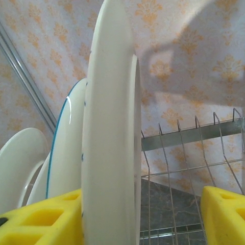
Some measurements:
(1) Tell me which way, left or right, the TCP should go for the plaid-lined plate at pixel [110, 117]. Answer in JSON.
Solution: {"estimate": "left"}
